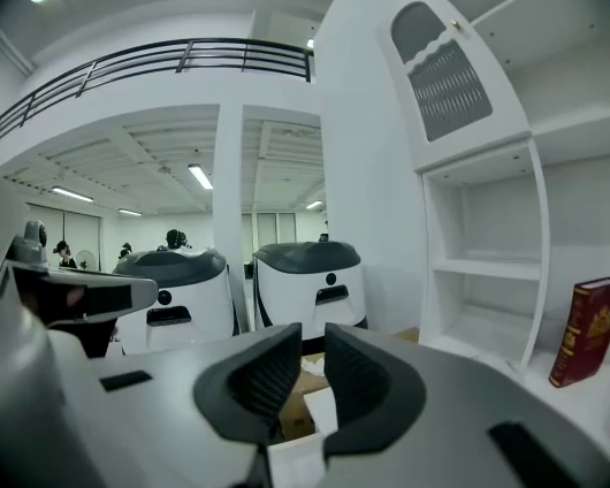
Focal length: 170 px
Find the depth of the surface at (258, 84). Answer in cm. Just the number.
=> 134.6
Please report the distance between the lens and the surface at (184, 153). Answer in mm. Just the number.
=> 2370
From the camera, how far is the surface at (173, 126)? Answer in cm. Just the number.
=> 169.7
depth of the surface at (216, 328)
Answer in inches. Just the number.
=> 25.6
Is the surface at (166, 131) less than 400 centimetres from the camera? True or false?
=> True.
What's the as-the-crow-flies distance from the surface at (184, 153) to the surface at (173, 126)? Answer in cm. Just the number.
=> 72.6
